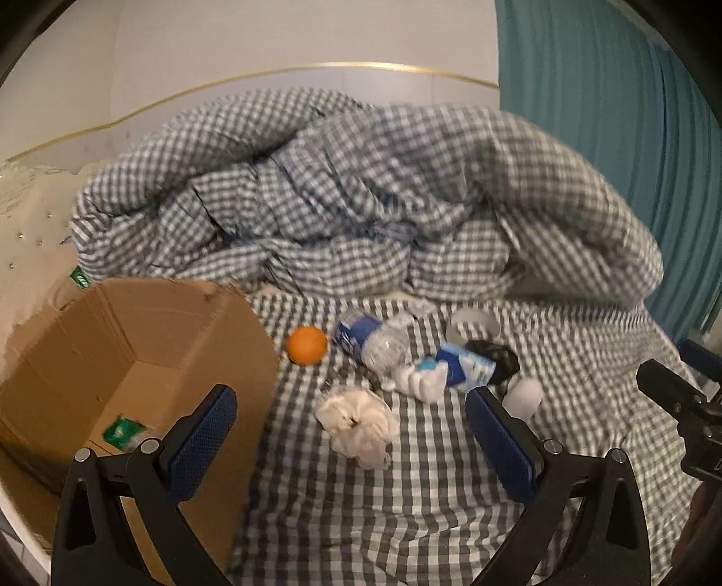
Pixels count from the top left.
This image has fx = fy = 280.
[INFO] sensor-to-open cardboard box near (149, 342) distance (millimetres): 315
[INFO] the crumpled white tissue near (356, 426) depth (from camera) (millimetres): 268
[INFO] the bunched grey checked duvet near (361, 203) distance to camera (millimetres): 394
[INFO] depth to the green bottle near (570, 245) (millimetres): Not in this picture.
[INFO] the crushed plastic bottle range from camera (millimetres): 335
